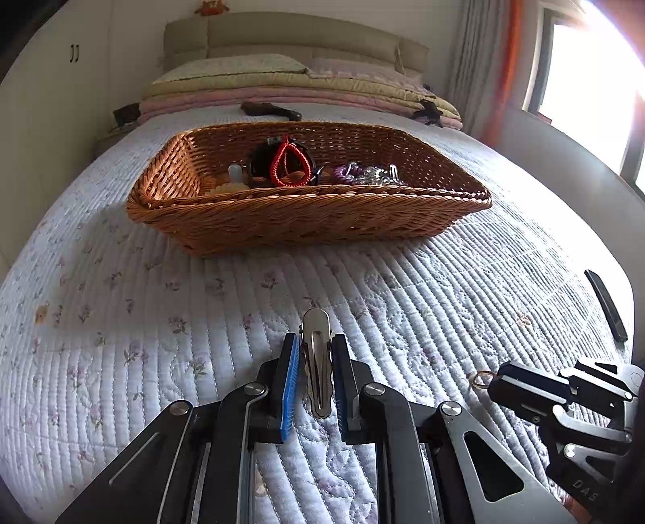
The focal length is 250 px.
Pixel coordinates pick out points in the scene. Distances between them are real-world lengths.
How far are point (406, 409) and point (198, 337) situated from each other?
0.375ft

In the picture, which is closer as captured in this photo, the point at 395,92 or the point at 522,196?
the point at 522,196

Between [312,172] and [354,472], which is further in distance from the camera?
[312,172]

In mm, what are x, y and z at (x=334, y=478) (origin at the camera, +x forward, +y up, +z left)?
(86, -92, -8)

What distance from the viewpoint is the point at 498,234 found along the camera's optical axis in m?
0.259

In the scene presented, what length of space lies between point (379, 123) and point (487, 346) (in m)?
0.782

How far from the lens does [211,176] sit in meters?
0.247

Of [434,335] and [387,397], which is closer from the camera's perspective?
[387,397]

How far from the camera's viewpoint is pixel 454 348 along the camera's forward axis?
0.142m

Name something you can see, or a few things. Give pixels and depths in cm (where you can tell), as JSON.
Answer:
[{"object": "silver hair clip", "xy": [317, 359], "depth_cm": 11.9}, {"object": "red cord bracelet", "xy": [287, 165]}, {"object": "window", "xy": [585, 81]}, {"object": "wicker basket", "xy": [306, 218], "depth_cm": 15.2}, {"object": "purple bead bracelet", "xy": [351, 172]}]

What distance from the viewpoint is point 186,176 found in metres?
0.202

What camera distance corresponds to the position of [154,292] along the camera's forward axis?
14.5cm

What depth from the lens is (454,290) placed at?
17.8 centimetres

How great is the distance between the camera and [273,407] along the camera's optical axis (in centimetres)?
7.5

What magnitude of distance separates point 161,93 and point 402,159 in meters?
1.062

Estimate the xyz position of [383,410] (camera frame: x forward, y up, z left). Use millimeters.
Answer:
(70, -43, -21)

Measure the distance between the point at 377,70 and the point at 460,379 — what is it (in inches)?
58.60

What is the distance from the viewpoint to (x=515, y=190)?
45.9 centimetres
